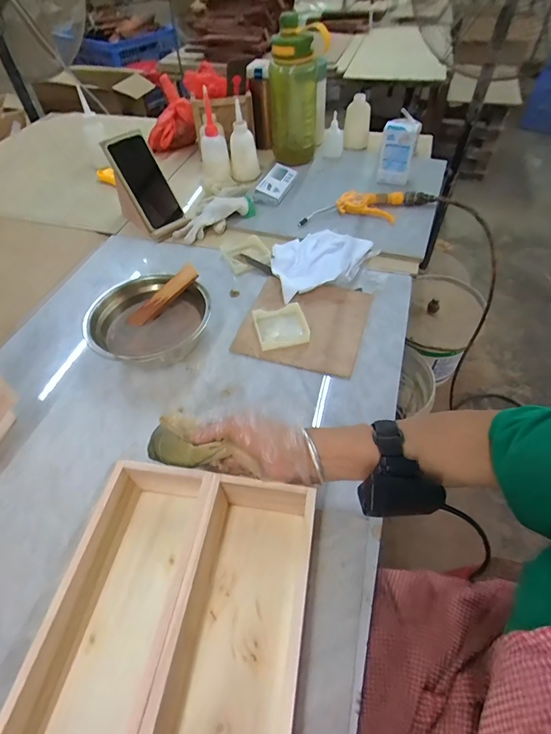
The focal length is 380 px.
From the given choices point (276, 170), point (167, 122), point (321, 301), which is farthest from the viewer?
point (167, 122)

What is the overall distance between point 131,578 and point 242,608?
113 mm

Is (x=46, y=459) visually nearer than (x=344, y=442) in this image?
No

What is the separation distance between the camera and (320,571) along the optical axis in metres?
0.37

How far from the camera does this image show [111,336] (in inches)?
22.48

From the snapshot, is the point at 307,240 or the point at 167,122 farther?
the point at 167,122

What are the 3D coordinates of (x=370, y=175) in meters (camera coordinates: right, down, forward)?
(0.215, -0.434, 0.867)

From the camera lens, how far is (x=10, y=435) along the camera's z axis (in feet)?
1.63

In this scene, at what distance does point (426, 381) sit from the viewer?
115.8 centimetres

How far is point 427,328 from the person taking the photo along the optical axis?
1.19 m

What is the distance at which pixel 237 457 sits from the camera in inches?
14.60

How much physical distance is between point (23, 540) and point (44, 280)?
473mm

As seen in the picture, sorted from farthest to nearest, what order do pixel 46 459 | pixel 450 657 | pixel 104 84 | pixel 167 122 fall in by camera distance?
pixel 104 84, pixel 167 122, pixel 46 459, pixel 450 657

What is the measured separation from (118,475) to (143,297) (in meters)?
0.29

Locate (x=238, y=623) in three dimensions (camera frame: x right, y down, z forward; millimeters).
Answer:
(-33, 233, 347)

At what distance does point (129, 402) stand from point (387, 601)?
0.40 meters

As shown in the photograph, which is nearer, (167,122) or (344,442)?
(344,442)

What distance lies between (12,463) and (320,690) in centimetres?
41.8

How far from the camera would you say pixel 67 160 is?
101.9 centimetres

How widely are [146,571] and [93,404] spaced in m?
0.24

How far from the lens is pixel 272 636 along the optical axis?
13.20 inches

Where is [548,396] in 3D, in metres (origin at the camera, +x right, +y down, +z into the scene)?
(1.035, 0.113, 1.449)

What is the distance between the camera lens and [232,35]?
171.4cm
